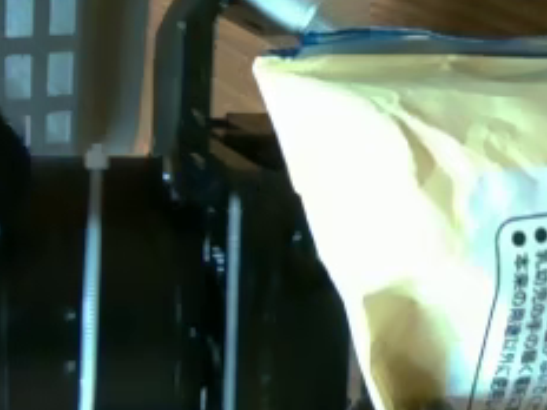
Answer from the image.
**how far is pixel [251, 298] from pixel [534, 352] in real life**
5cm

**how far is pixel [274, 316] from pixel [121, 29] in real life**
36cm

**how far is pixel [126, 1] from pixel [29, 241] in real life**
34cm

